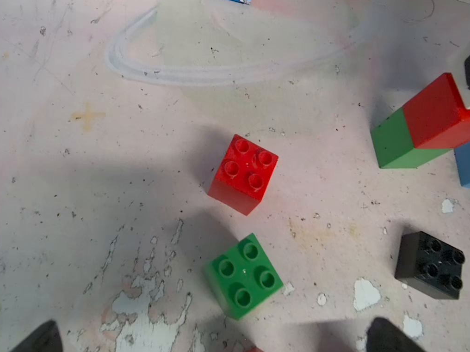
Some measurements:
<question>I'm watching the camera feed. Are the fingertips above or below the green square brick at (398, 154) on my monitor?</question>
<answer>below</answer>
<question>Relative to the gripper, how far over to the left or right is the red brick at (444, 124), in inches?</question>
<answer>right: 5.6 inches</answer>
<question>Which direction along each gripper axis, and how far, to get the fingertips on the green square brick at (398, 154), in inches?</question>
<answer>right: 5.4 inches, down: 0.8 inches and forward: 5.6 inches</answer>
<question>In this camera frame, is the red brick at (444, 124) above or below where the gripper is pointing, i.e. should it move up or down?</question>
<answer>up</answer>
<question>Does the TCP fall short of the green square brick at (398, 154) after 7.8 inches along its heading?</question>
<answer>no</answer>
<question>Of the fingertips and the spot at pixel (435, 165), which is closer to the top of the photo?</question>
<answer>the spot at pixel (435, 165)</answer>
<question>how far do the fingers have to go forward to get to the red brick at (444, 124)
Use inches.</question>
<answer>~4.5 inches</answer>
